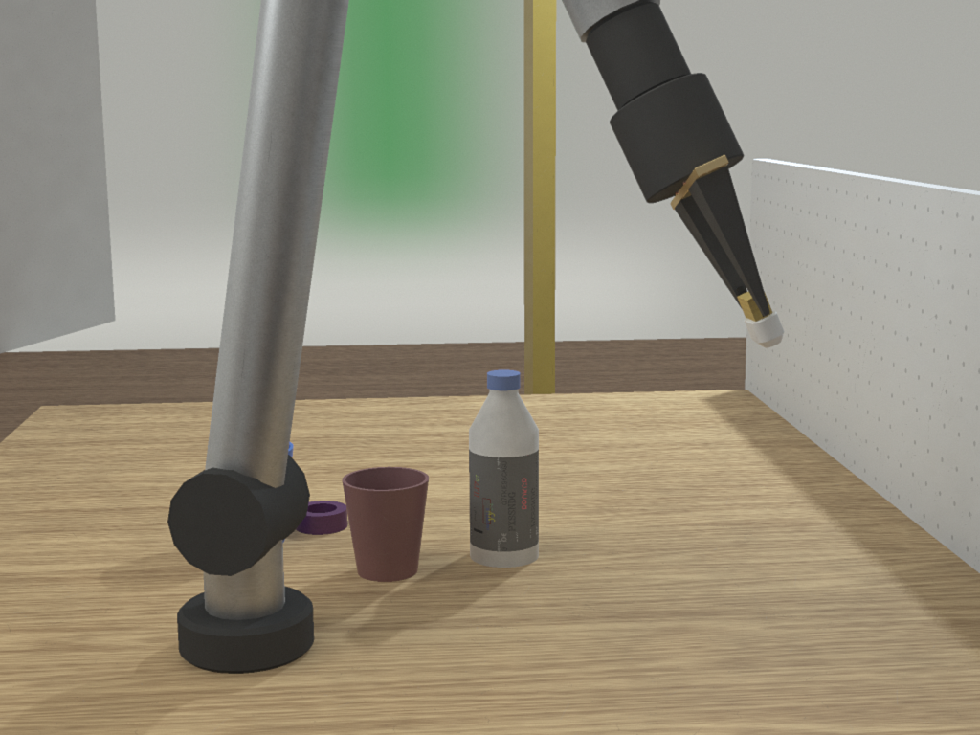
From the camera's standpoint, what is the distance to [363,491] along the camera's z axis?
115.3 cm

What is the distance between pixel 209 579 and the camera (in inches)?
39.57

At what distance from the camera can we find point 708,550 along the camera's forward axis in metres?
1.253

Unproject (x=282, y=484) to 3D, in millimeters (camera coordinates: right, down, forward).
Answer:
(-156, 88, 1005)

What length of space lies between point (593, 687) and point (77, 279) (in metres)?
5.718

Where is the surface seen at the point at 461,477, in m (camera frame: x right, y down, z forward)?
(-0.032, 0.123, 1.502)

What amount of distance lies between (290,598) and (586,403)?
34.55 inches

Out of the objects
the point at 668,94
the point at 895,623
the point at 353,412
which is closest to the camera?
the point at 668,94

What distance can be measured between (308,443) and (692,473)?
1.558 ft

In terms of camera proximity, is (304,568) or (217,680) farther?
(304,568)

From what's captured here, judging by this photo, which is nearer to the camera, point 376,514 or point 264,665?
point 264,665

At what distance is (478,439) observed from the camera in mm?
1199

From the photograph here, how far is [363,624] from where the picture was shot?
1.082 metres

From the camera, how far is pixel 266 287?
944mm

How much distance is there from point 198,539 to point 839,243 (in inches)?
34.28

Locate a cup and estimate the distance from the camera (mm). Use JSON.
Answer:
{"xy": [386, 521], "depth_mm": 1158}

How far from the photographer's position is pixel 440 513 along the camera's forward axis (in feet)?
4.498

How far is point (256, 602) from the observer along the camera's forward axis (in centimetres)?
100.1
